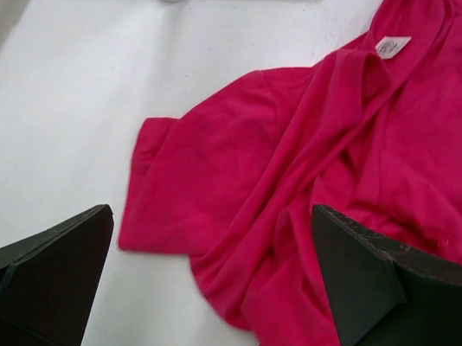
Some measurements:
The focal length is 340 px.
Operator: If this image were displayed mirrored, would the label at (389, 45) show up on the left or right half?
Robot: Left
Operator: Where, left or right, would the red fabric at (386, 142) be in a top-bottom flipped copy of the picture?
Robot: Right
